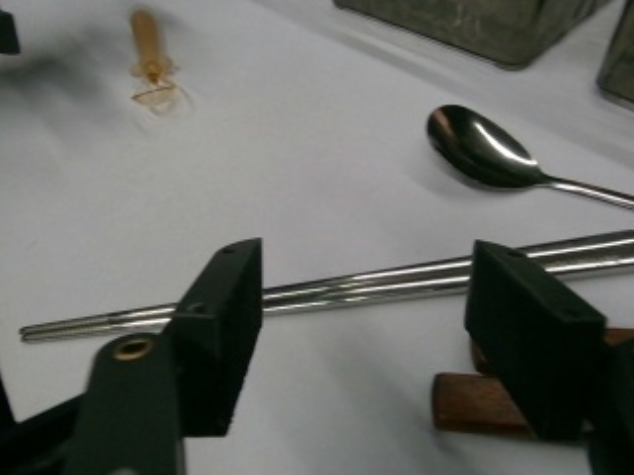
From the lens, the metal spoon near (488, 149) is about 6.7 inches away.
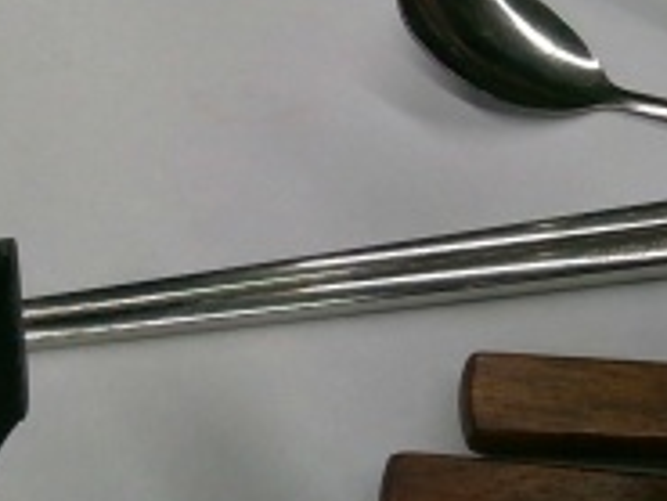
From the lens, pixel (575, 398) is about 4.8 inches away.
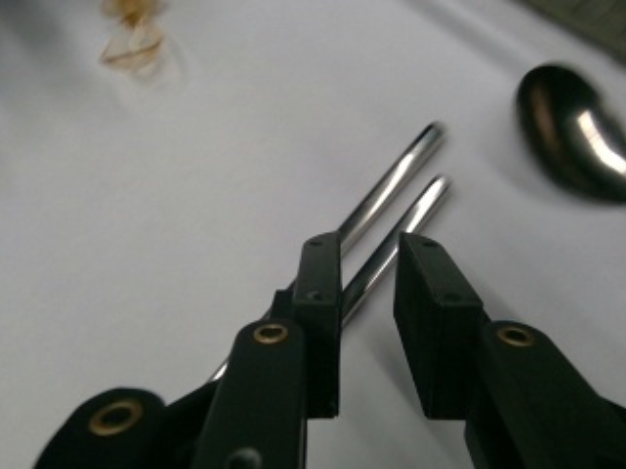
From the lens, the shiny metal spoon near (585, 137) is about 5.1 inches away.
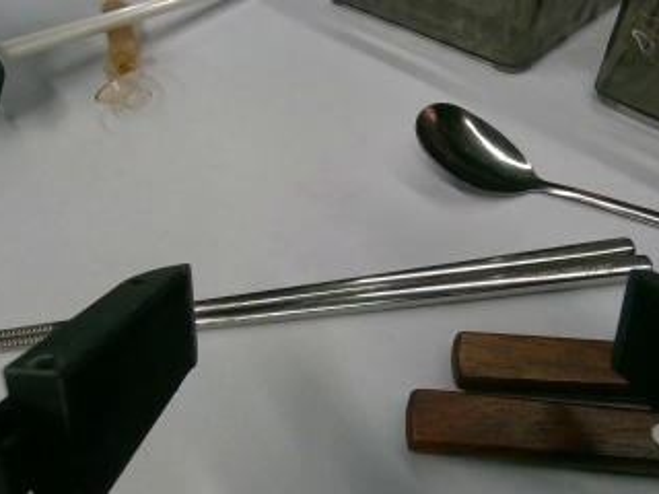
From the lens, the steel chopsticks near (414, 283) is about 5.7 inches away.
